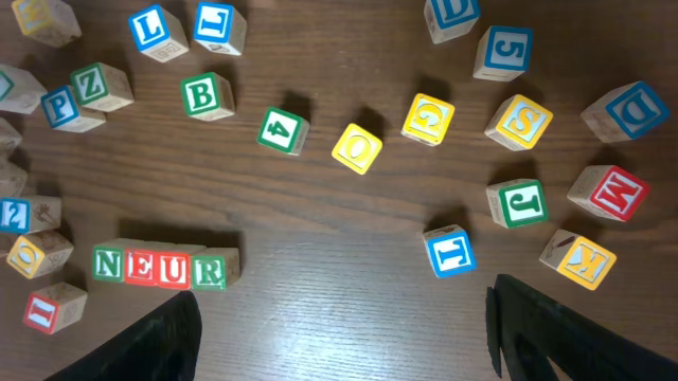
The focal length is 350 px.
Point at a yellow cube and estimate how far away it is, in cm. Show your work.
Pixel: (356, 149)
Edges: (340, 137), (373, 159)
Size in pixels = √((373 − 340)² + (159 − 137)²) = 40 px
Physical size ≈ 3.0 cm
Distance from the camera = focal length × physical size / size in pixels = 350 × 3.0 / 40 = 26.2 cm
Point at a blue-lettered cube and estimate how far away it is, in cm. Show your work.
Pixel: (504, 47)
Edges: (500, 80), (507, 27)
Size in pixels = √((507 − 500)² + (80 − 27)²) = 53 px
Physical size ≈ 3.7 cm
Distance from the camera = focal length × physical size / size in pixels = 350 × 3.7 / 53 = 24.4 cm
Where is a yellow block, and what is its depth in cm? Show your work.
Pixel: (587, 262)
Edges: (567, 251), (605, 275)
Size in pixels = √((605 − 567)² + (275 − 251)²) = 45 px
Physical size ≈ 3.1 cm
Distance from the camera = focal length × physical size / size in pixels = 350 × 3.1 / 45 = 24.1 cm
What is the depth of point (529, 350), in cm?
8.2
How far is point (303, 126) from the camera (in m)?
0.27
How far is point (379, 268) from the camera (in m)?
0.29
